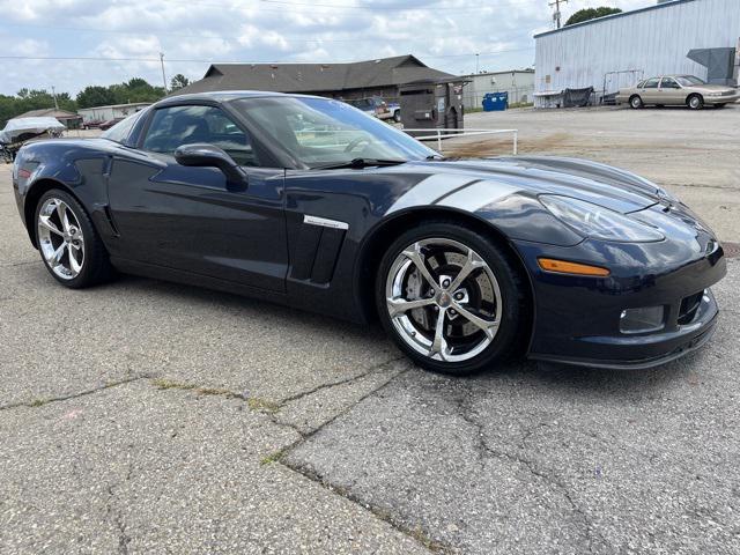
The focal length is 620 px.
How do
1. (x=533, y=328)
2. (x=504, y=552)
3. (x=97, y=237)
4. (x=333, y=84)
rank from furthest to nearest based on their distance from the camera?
1. (x=333, y=84)
2. (x=97, y=237)
3. (x=533, y=328)
4. (x=504, y=552)

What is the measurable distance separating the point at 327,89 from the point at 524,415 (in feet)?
192

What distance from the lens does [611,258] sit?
2455 mm

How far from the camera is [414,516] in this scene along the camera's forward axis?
6.31 ft

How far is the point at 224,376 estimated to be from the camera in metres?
2.96

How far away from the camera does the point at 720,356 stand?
118 inches

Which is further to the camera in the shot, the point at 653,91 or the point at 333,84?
the point at 333,84

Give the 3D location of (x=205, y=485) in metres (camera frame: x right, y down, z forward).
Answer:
(-0.56, 0.70, 2.11)

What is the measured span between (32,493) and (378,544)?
47.3 inches

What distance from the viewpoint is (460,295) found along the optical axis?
2787mm

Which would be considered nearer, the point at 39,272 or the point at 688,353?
the point at 688,353

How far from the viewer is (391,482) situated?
209 centimetres

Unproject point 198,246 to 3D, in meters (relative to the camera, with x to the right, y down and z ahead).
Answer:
(-1.00, -0.18, 3.61)

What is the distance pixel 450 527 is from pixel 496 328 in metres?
1.01

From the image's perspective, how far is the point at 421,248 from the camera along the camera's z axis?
283 centimetres

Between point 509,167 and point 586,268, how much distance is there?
97 cm

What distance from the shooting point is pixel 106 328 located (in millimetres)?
3670

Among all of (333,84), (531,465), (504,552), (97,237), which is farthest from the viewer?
(333,84)

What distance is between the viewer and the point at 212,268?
3.58 m

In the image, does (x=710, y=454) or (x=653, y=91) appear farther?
(x=653, y=91)

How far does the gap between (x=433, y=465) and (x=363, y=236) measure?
3.83 feet

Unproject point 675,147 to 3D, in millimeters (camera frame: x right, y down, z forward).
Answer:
(6675, -2839, 13547)

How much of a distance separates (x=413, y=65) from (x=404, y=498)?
192ft
